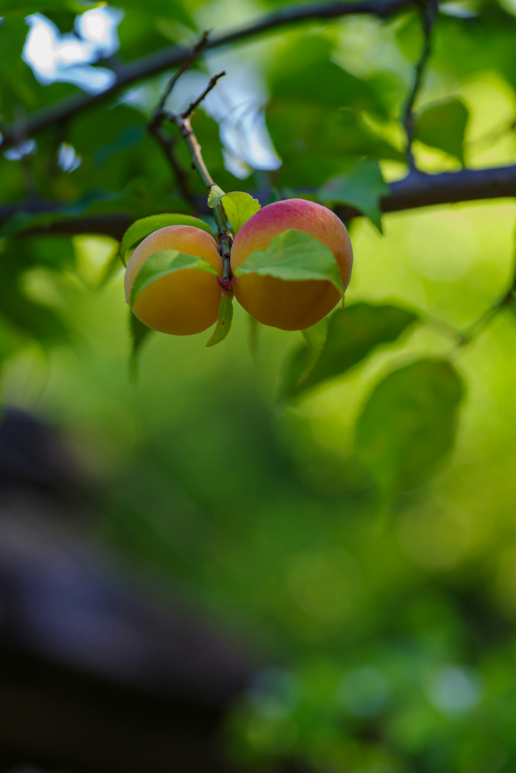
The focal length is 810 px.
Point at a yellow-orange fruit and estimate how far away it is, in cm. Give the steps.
Location: (281, 291)
Opposite edges: (278, 327), (304, 200)
Size in the image = √((304 - 278)² + (327 - 200)²) = 130 px
Physical size ≈ 4.3 cm
Distance from the camera = focal length · physical size / size in the image = 810 · 4.3 / 130 = 26.8 cm
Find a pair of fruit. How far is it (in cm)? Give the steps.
Location: (251, 290)
Opposite edges: (125, 296), (351, 251)
Size in the image = √((351 - 125)² + (296 - 251)²) = 230 px
Physical size ≈ 7.7 cm
Distance from the camera = focal length · physical size / size in the image = 810 · 7.7 / 230 = 27.1 cm
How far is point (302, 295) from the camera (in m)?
0.264
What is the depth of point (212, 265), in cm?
27.7
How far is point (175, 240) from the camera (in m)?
0.273
